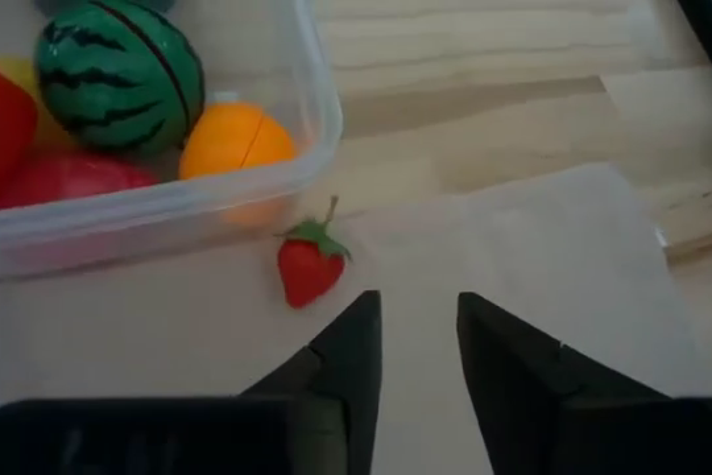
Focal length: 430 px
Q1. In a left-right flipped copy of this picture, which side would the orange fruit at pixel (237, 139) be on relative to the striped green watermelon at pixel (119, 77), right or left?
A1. Left.

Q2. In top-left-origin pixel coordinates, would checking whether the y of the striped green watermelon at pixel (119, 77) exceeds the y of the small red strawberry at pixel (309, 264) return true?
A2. No.

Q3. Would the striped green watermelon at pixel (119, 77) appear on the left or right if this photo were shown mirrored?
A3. Right.

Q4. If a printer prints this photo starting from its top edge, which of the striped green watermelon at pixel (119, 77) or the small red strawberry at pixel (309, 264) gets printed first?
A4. The striped green watermelon.

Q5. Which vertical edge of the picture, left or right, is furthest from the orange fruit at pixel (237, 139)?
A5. Right.

